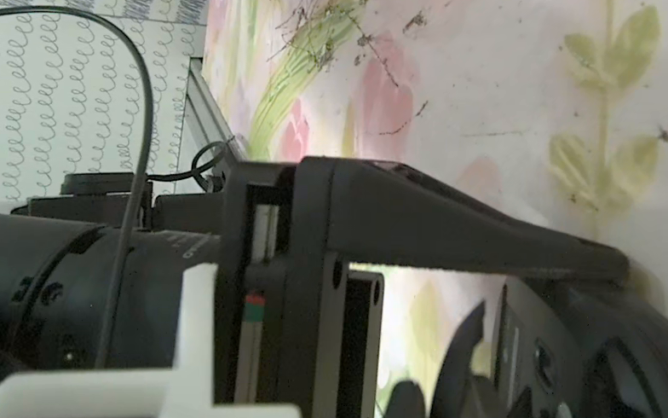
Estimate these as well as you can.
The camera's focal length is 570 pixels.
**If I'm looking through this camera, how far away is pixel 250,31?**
19.4 inches or so.

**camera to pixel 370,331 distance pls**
Somewhere near 7.5 inches.

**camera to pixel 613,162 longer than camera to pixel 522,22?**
No

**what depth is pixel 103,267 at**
7.2 inches, roughly.

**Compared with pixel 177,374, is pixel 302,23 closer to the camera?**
No

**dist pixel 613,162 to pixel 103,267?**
About 5.8 inches, straight-line.

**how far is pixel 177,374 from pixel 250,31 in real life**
They're about 16.7 inches apart.

